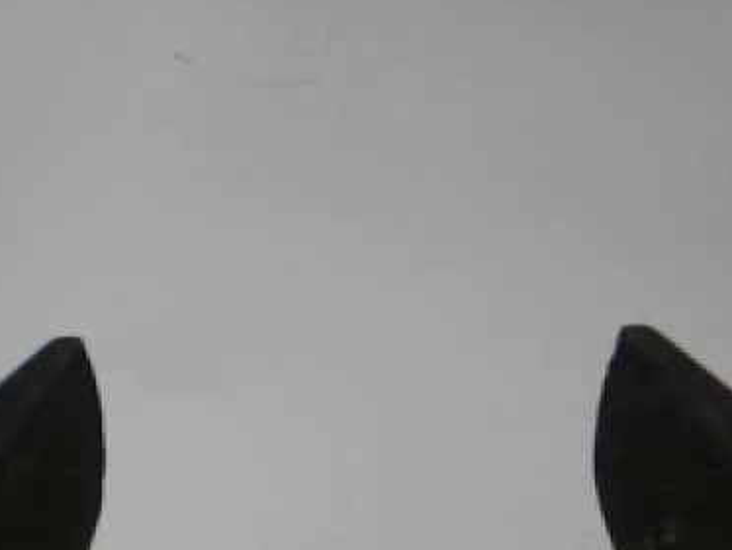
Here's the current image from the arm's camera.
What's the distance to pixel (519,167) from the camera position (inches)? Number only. 15.7
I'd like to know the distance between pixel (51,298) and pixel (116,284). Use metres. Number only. 0.024
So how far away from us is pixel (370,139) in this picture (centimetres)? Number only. 40.7
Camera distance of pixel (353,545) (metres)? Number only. 0.308
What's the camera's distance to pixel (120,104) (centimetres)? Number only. 41.6
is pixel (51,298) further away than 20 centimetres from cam yes
